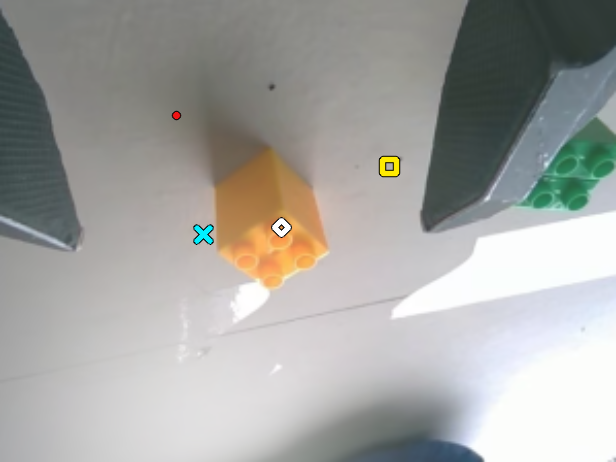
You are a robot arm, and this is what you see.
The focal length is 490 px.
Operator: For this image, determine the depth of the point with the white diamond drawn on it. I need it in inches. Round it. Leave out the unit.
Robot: 7
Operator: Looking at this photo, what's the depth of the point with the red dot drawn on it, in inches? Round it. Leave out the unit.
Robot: 7
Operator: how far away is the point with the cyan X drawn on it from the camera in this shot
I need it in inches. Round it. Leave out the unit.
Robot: 9
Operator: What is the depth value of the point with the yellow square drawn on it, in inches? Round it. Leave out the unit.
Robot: 8
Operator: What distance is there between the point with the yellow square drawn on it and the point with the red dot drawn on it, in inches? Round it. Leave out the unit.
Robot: 4
